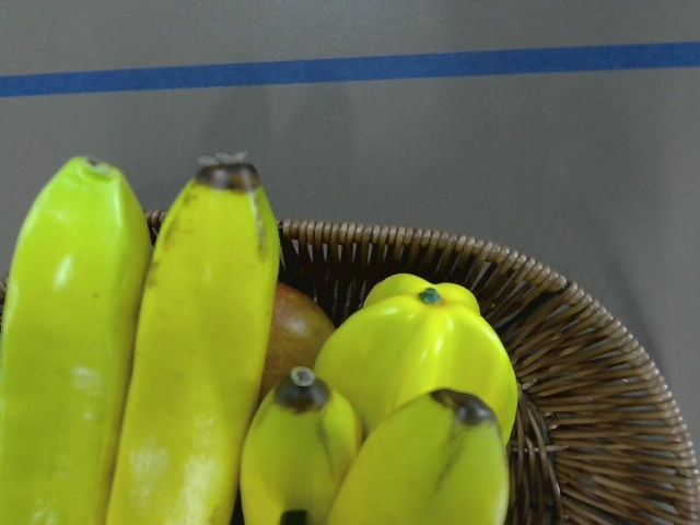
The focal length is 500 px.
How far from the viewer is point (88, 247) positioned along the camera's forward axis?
0.423 feet

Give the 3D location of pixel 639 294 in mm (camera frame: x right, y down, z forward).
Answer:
(125, 15, 219)

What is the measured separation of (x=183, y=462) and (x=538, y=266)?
13.3 cm

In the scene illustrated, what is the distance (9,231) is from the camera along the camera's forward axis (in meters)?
0.25

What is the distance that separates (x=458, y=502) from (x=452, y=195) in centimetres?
14.1

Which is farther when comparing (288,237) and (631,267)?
(631,267)

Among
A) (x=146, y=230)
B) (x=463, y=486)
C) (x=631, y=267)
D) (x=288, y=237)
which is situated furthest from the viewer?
(x=631, y=267)

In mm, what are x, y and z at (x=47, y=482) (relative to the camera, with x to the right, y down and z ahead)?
(-87, 64, 144)

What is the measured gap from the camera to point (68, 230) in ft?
0.42

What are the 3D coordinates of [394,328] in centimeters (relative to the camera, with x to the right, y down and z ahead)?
(1.3, 2.1, 15.4)

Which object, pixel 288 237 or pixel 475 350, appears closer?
pixel 475 350

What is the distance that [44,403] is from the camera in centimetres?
13.8

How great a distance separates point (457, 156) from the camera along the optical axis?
0.22 metres

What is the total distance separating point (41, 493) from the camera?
14.4 centimetres

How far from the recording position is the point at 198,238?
0.13m

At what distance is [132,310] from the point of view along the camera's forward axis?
0.14 metres

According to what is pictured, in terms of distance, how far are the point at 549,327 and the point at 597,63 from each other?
114mm

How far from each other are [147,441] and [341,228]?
0.313ft

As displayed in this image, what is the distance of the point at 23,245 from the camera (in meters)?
0.13

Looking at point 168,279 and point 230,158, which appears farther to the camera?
point 230,158

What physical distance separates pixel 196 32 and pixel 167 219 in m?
0.14

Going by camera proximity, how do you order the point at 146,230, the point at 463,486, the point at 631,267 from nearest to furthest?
the point at 463,486 → the point at 146,230 → the point at 631,267

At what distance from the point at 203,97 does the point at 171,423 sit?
155mm
